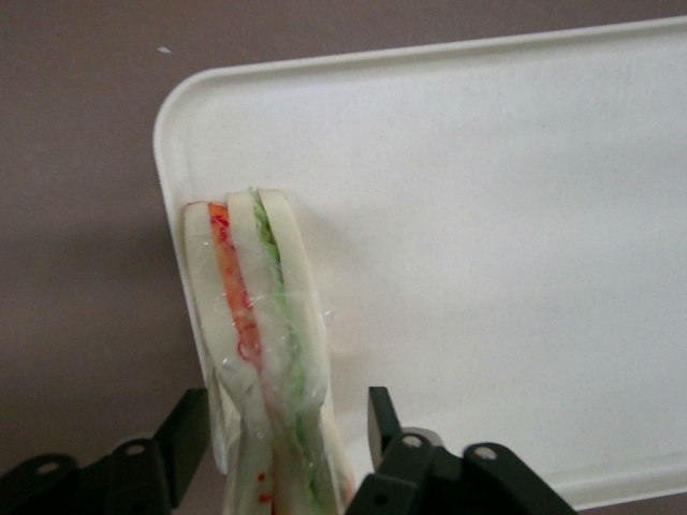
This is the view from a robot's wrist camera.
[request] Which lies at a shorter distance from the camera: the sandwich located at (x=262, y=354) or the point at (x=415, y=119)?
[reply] The sandwich located at (x=262, y=354)
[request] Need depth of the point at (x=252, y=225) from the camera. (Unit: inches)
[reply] 6.8 in
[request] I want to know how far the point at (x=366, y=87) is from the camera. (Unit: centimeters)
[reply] 19.7 cm
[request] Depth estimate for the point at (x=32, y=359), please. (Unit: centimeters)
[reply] 21.4 cm
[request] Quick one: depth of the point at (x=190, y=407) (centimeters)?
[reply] 13.7 cm
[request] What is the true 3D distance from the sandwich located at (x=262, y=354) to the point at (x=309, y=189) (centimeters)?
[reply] 9.3 cm
